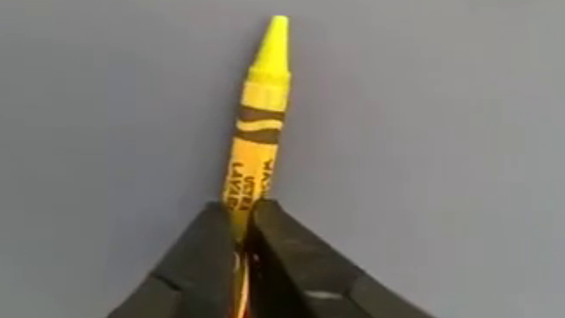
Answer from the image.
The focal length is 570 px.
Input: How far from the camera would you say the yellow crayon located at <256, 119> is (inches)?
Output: 4.2in
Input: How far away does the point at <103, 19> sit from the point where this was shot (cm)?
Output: 9.8cm
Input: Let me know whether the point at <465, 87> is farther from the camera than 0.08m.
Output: yes
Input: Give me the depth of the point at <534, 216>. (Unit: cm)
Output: 14.5cm
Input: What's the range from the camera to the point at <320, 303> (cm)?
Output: 6.9cm
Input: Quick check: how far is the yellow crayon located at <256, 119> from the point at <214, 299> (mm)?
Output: 47mm
